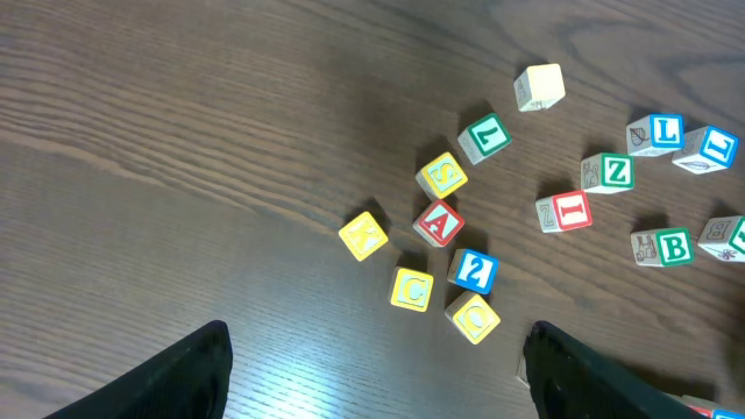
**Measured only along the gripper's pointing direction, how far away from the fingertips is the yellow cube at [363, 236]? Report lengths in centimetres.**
19.4 centimetres

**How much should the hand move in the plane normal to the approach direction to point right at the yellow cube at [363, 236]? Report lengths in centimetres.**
left 0.9 centimetres; down 8.2 centimetres

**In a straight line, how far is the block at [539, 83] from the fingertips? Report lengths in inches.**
12.1 inches

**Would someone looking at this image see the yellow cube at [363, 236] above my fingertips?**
yes

